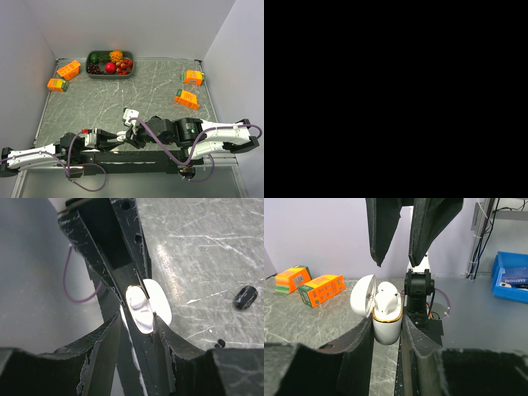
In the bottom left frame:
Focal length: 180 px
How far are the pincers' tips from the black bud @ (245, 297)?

Approximately 380 mm

